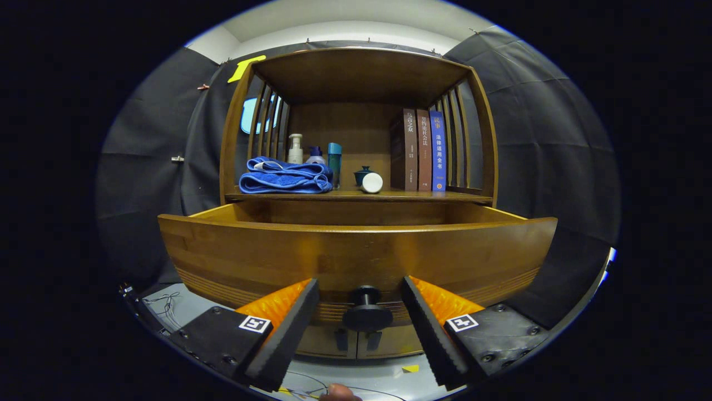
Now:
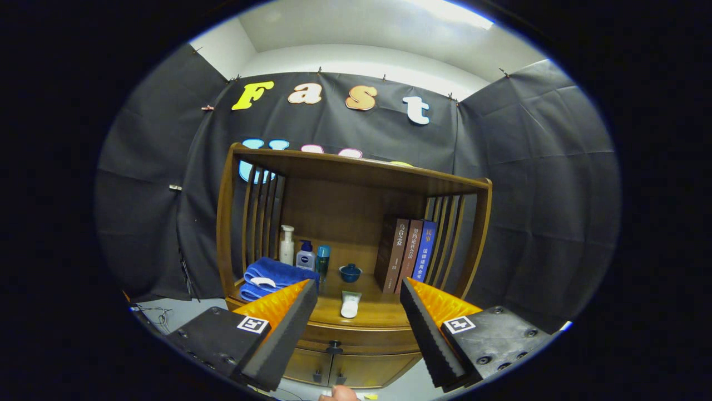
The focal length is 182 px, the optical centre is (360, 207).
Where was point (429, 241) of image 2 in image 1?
[440, 128]
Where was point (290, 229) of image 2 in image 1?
[298, 135]
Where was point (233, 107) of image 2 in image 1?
[229, 80]
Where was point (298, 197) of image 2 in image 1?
[303, 119]
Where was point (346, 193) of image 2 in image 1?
[350, 109]
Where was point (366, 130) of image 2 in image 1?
hidden
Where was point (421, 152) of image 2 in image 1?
hidden
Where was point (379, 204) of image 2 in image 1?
[383, 115]
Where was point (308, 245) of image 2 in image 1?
[317, 150]
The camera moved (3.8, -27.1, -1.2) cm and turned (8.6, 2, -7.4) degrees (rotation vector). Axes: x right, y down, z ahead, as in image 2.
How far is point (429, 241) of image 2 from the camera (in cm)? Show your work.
Same point in image 1: (440, 128)
Lens distortion: too large to triangulate
Depth ≈ 49.2 cm
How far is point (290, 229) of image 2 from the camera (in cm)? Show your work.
Same point in image 1: (298, 135)
Lens distortion: too large to triangulate
Depth ≈ 51.7 cm
